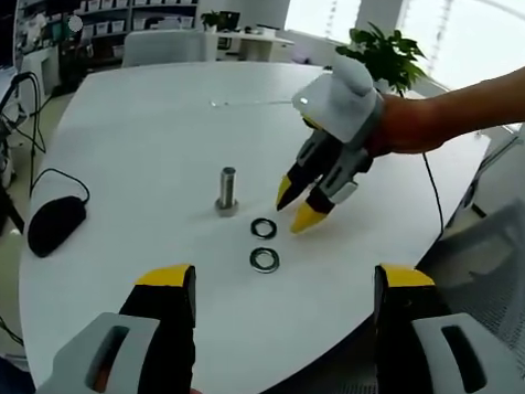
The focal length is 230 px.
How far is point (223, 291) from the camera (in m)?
0.22
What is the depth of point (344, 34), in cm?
322.8
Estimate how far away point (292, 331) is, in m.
0.20
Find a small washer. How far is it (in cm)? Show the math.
Location: (258, 252)
Edges: (250, 260), (279, 260)
Size in pixels = 279 - 250 = 29 px
Actual size: about 3.5 cm
Distance = focal length * actual size / size in pixels = 230 * 3.5 / 29 = 27.8 cm
